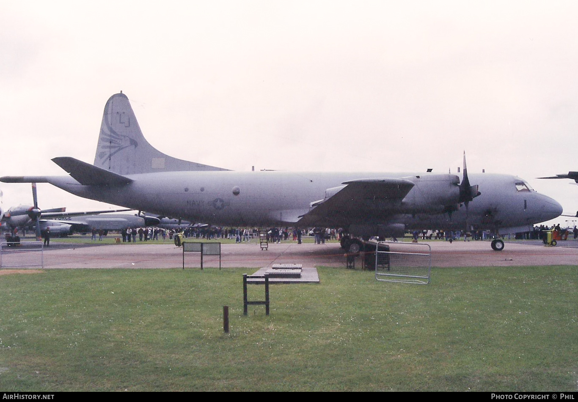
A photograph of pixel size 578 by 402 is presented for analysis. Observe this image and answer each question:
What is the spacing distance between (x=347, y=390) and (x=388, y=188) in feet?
46.4

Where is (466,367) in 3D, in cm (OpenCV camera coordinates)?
(215, 202, 529)

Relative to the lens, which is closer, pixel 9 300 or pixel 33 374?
pixel 33 374

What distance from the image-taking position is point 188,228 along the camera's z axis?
207 feet

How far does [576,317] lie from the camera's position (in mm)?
7871

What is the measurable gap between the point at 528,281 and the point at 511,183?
11720 mm

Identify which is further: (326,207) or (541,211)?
(541,211)

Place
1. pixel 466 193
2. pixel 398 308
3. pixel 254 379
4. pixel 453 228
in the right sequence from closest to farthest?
1. pixel 254 379
2. pixel 398 308
3. pixel 466 193
4. pixel 453 228

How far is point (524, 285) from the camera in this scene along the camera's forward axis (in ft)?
37.9

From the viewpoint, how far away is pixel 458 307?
28.8ft

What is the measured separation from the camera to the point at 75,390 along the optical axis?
4.63m

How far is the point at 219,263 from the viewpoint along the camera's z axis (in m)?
15.4

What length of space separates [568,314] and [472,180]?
15.0 meters

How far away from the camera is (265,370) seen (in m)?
5.21

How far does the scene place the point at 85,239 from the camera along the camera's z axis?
174 feet

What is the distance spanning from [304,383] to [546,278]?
35.5 ft

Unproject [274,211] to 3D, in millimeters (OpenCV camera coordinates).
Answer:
(-722, 539, 22312)

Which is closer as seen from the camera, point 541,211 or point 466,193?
point 466,193

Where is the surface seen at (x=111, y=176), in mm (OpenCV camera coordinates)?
(-8766, -1212, 21625)

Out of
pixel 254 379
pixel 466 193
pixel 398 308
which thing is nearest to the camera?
pixel 254 379

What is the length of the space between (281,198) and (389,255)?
26.4ft

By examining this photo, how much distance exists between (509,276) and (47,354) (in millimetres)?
12374

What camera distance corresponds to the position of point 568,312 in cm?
827
